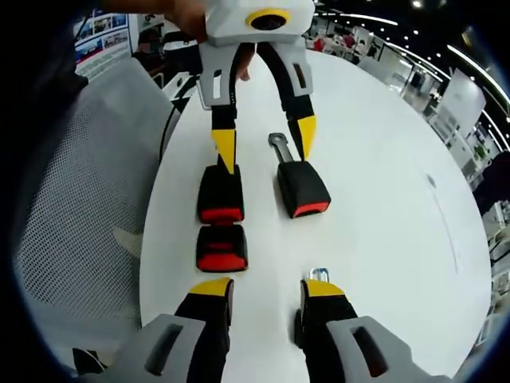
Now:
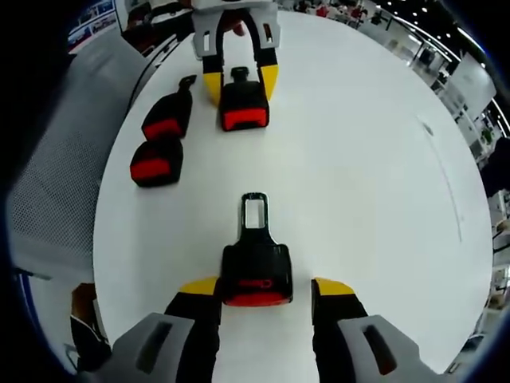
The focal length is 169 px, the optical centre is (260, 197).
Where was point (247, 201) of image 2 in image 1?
hidden
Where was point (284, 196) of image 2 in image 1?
[334, 275]
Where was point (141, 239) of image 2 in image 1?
hidden
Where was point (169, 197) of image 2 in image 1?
[236, 282]
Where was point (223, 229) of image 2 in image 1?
[291, 306]
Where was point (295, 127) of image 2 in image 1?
[336, 209]
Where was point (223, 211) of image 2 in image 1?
[290, 292]
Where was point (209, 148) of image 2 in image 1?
[269, 234]
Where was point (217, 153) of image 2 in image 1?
[278, 240]
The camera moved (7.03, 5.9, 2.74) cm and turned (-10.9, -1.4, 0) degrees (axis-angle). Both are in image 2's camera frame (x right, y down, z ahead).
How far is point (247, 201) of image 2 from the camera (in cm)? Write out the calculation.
In image 1: hidden, so can't triangulate
Depth ≈ 15.0 cm
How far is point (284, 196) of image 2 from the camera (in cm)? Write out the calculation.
In image 1: (334, 275)
Lens distortion: too large to triangulate
Depth ≈ 15.7 cm
